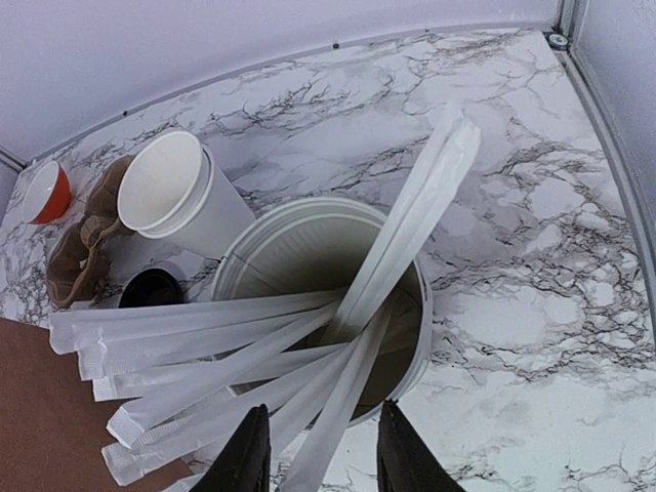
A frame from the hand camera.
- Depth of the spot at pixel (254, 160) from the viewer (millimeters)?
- Around 396mm.
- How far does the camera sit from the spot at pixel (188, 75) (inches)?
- I'd estimate 20.2in.
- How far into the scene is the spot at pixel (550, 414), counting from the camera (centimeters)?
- About 21.5cm from the camera.
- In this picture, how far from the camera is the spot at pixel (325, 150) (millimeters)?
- That's 372mm.
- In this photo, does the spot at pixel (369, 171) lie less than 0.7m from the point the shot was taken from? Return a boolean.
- true
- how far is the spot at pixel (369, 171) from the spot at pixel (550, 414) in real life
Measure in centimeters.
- I'd say 27.7cm.
